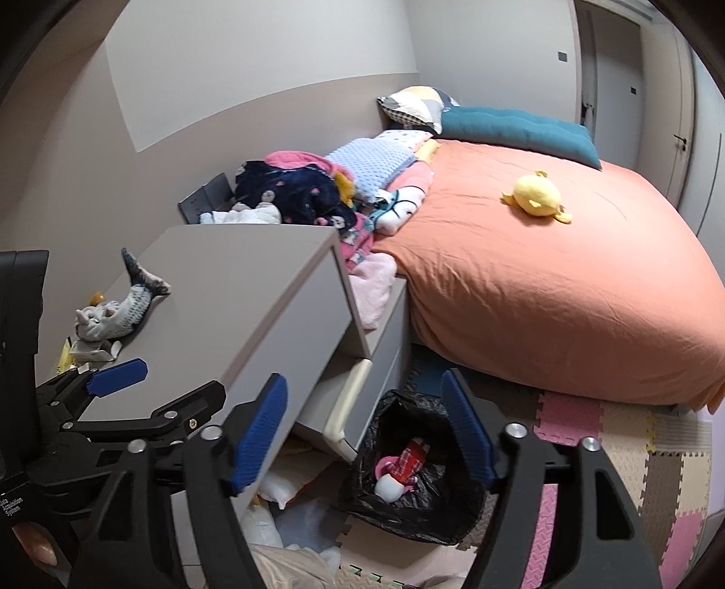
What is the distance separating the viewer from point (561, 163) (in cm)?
114.1

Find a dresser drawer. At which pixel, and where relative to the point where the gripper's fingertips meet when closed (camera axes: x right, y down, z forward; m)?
(349,399), offset (-0.031, 0.149, 0.402)

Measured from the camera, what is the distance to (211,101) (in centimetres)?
52.3

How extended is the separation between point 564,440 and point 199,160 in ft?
4.642

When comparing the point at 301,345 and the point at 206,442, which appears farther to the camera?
the point at 301,345

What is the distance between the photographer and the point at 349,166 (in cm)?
81.9

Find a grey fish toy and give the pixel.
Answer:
(120, 308)

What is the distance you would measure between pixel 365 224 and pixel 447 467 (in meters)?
0.755

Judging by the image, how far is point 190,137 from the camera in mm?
517

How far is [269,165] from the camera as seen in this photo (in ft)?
2.060

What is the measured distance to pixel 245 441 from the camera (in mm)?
72

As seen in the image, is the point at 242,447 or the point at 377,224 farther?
the point at 377,224

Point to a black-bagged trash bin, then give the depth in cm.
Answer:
(422, 476), 71.3 cm

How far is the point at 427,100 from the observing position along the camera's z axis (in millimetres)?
1389

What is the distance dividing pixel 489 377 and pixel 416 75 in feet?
8.389

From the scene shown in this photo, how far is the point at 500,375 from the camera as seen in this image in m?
0.836

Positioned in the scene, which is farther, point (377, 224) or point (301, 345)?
point (377, 224)

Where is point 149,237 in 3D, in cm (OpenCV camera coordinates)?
(-51.5, -16.4, 50.5)

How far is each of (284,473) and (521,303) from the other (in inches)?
31.08

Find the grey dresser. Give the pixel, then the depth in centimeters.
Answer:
[236, 308], 29.0 centimeters

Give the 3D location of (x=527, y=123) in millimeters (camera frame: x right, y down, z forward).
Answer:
(1016, -1140, 1231)
